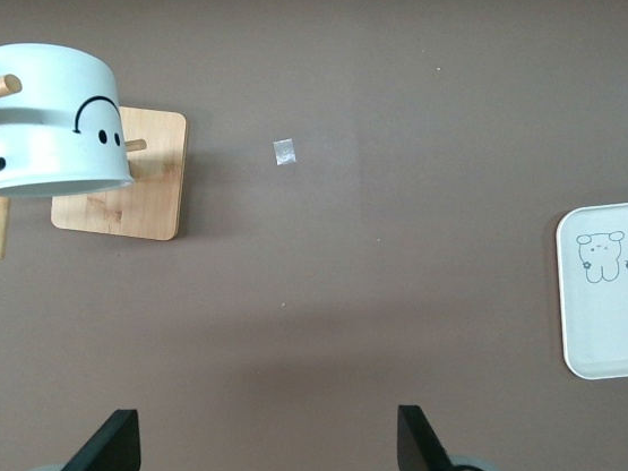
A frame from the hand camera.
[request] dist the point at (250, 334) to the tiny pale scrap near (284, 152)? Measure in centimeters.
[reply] approximately 23.6 centimeters
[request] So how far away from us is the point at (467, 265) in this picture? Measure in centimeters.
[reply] approximately 56.0 centimeters
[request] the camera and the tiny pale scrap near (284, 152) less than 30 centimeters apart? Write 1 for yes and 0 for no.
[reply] 0
